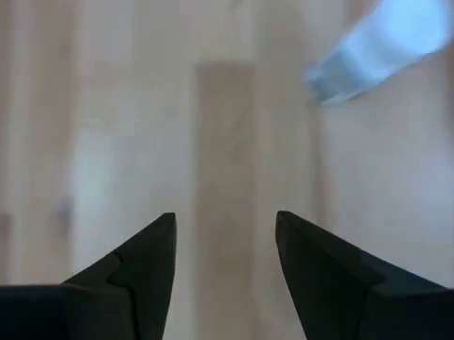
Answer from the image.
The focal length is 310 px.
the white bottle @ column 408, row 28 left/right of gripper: right
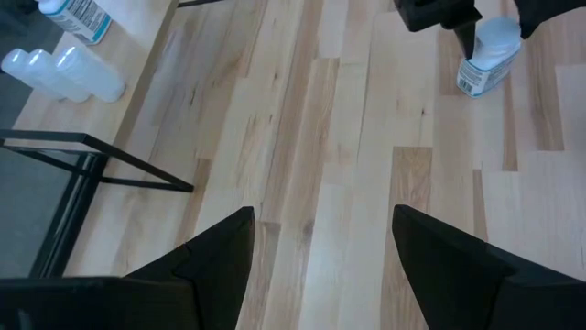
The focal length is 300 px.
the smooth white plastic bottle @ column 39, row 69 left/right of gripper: left
